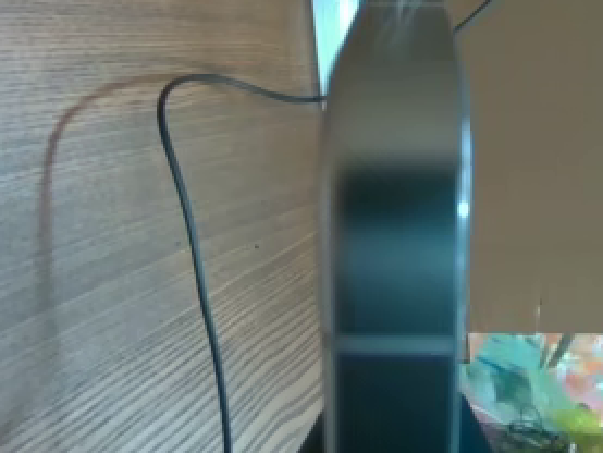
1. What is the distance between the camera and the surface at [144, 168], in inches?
15.6 in.
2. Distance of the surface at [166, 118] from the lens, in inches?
16.3 in.
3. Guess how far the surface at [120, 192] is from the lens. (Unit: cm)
38.2 cm.
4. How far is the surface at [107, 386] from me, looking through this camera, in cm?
37.6 cm.
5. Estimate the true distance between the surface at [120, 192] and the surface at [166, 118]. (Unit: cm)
5.6 cm.
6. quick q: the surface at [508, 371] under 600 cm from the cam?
Yes.
